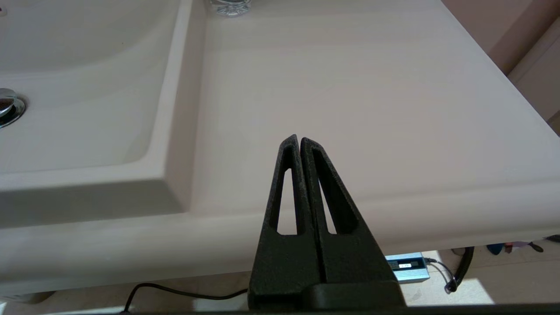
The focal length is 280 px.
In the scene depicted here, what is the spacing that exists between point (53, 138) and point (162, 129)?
229 mm

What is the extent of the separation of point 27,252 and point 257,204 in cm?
17.7

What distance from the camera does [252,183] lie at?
0.866 feet

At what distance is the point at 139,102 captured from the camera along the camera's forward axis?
0.368 metres

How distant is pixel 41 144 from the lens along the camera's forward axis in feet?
1.087

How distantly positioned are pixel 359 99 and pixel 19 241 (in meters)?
0.345

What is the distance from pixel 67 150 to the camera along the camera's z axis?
0.324 m

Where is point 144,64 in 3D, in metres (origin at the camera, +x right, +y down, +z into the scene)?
(-0.204, -0.139, 0.415)

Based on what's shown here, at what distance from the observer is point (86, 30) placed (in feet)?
1.434

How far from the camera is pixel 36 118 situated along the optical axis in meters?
0.360

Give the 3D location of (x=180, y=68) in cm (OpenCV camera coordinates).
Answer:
(-8.8, -7.9, 24.3)

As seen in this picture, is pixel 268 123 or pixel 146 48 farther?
pixel 146 48

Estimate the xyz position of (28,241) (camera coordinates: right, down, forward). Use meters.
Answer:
(-0.192, 0.063, 0.212)

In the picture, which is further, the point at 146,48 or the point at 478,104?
the point at 146,48

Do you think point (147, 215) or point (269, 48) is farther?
point (269, 48)

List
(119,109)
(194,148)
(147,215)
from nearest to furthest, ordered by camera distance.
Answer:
(147,215)
(194,148)
(119,109)

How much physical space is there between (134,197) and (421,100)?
0.316 metres

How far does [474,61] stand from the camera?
373 mm

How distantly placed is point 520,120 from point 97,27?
0.591 m

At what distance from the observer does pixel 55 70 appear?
0.423 m

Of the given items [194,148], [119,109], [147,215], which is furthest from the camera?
[119,109]

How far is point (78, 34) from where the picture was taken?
43.6 cm

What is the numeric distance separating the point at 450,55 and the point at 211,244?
39.0 centimetres
